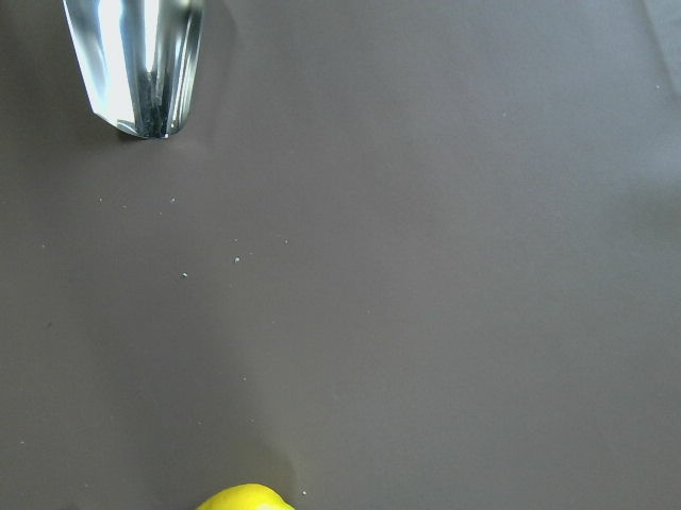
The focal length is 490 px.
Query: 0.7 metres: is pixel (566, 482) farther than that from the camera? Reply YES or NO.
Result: NO
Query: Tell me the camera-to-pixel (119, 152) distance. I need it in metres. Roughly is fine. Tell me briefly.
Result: Around 0.36 metres.
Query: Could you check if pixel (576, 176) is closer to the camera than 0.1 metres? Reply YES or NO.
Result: NO
